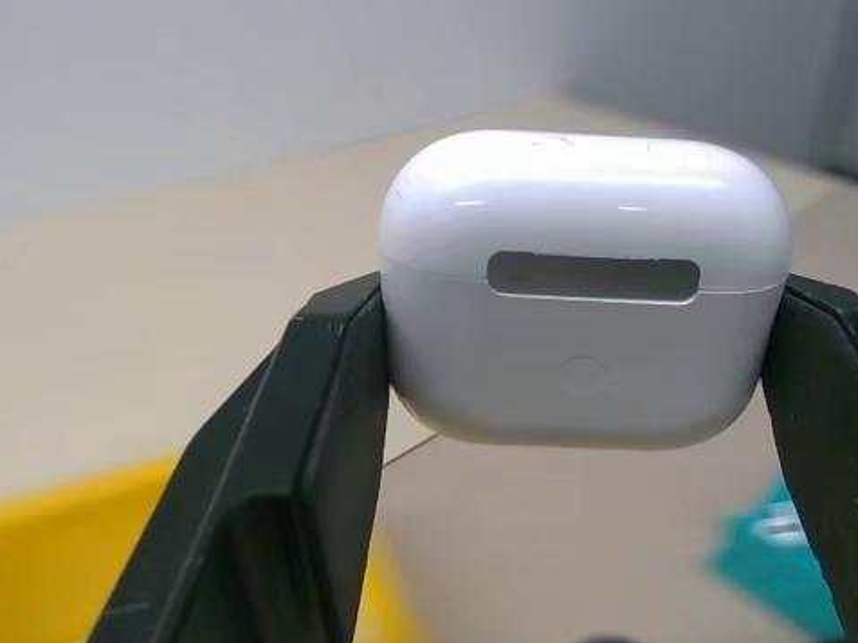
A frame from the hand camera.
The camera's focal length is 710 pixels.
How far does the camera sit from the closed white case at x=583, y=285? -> Roughly 83mm.
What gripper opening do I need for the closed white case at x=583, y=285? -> About 47mm, judging by the image.
